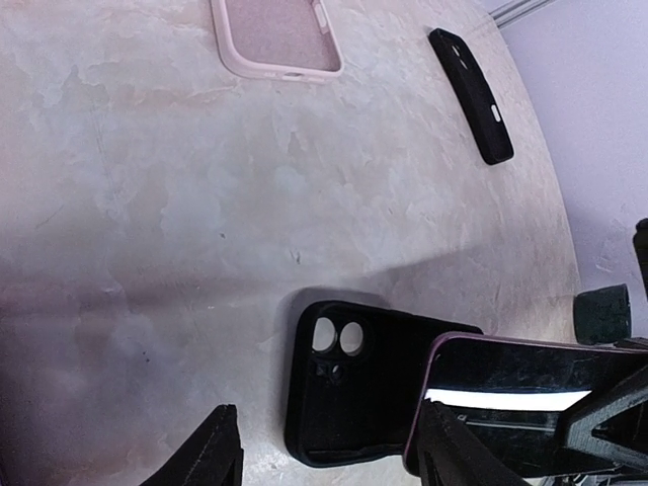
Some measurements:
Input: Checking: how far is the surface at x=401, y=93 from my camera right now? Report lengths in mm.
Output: It's about 248 mm away.
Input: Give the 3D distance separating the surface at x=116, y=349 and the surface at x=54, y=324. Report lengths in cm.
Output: It's about 2.4 cm.
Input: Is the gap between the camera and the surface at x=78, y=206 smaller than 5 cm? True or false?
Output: False.
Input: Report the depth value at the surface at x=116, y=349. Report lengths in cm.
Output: Somewhere near 10.6 cm.
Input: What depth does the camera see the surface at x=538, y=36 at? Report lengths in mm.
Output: Estimated at 555 mm.
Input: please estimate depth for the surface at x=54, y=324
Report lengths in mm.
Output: About 94 mm.
